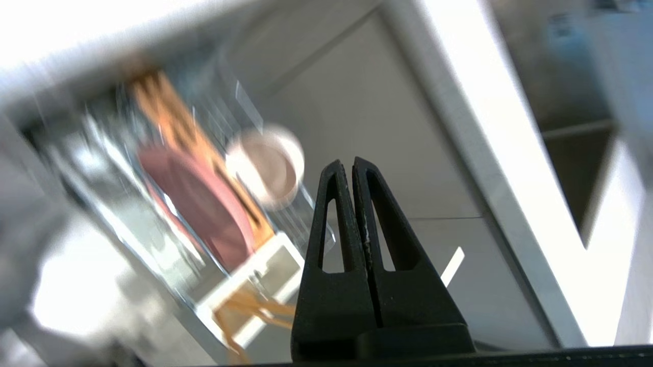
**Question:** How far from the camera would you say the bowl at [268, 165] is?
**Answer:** about 0.557 metres

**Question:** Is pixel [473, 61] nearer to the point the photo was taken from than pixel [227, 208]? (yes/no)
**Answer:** yes

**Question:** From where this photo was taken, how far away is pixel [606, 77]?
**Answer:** about 0.742 metres

